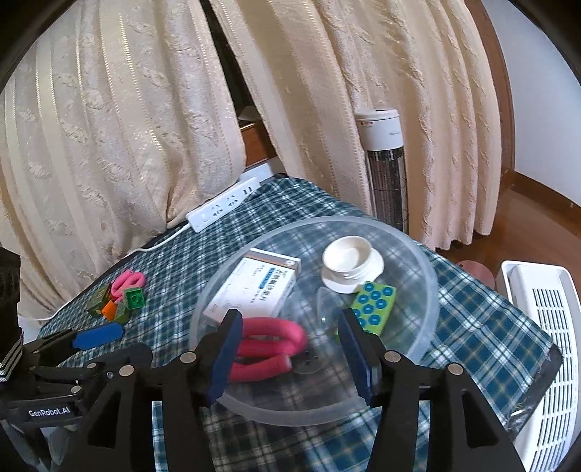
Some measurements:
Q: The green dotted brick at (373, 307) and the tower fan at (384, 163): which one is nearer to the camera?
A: green dotted brick
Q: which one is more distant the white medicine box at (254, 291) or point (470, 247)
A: point (470, 247)
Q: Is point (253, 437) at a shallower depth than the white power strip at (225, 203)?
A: Yes
